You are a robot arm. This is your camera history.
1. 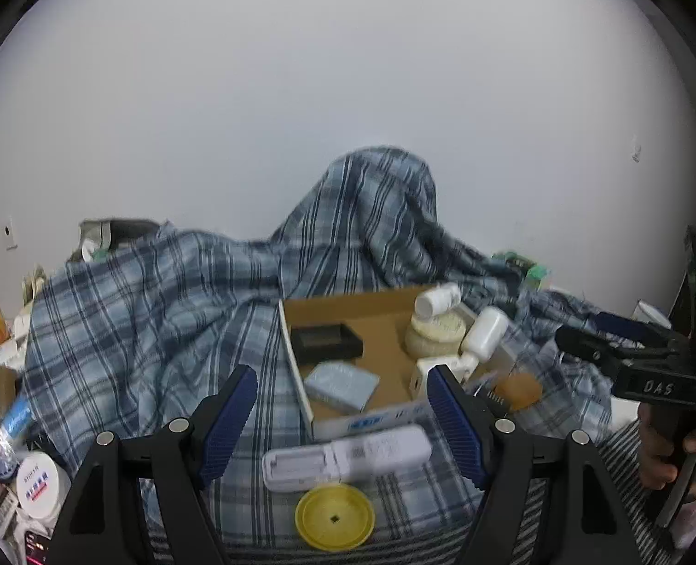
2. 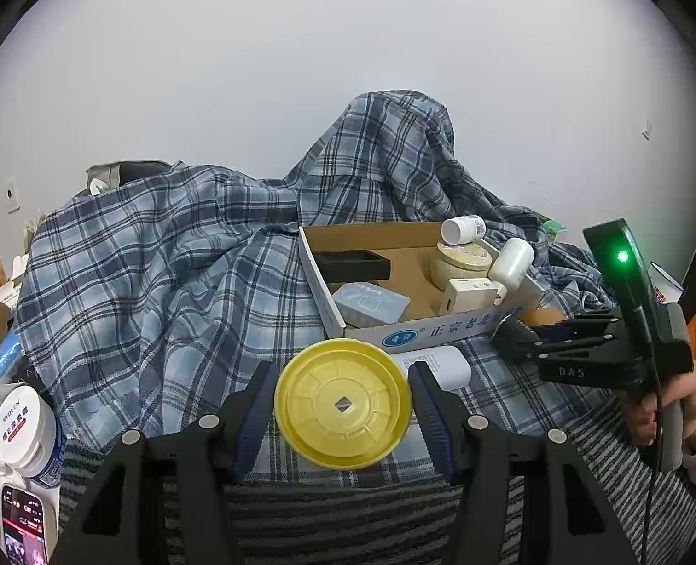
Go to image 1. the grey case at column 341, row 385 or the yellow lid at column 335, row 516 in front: The yellow lid.
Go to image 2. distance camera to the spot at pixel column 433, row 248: 15.7 in.
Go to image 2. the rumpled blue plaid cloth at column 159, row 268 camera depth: 9.7 in.
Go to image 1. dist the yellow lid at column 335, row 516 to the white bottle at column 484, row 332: 9.4 in.
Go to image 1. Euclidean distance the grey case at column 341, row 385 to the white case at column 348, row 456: 3.0 in.
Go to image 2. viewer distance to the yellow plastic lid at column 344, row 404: 4.2 in.
